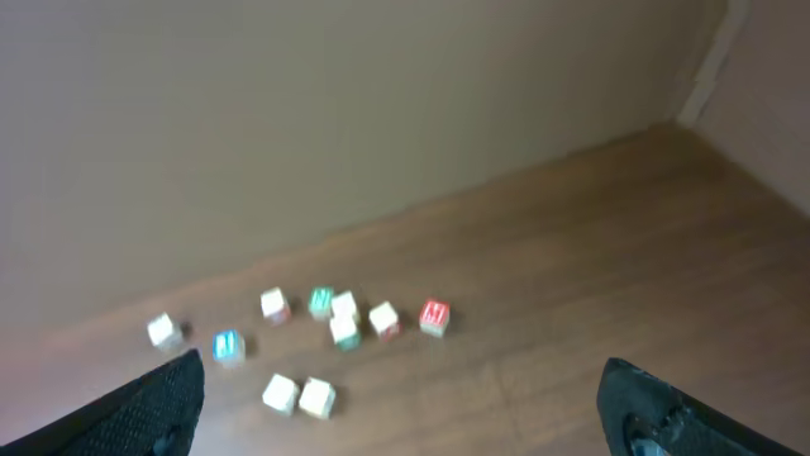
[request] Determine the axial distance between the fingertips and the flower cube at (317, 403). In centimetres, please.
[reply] Looks like 27.5 centimetres.
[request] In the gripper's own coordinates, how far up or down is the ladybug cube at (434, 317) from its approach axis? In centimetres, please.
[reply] Shift 24.8 centimetres down.
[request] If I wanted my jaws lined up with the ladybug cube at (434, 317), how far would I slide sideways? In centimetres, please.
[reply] Just about 4.0 centimetres to the right.
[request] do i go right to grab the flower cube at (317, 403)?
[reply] No.
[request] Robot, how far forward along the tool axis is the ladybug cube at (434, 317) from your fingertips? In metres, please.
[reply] 0.353 metres or so.
